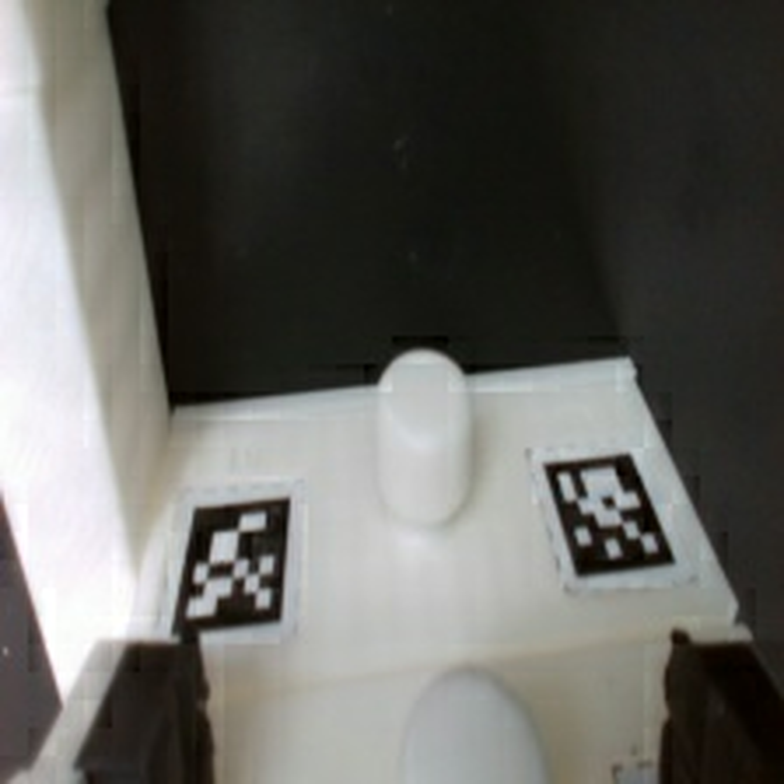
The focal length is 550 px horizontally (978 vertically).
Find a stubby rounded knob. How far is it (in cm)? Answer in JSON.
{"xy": [421, 397], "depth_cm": 10.6}
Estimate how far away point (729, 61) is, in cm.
12.0
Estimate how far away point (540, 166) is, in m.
0.12
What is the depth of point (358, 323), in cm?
13.1
